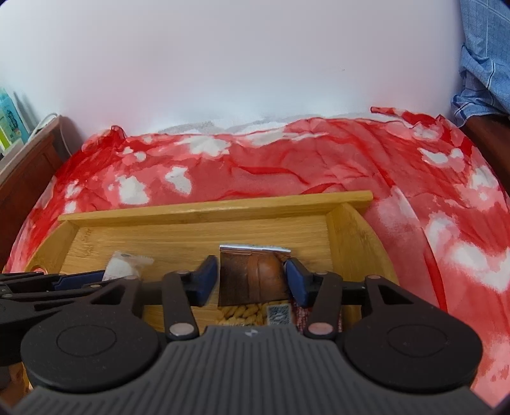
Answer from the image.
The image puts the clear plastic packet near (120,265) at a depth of 17.6 cm.
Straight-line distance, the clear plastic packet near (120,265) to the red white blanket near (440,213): 30.8 cm.
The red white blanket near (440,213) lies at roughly 18.7 cm from the camera.
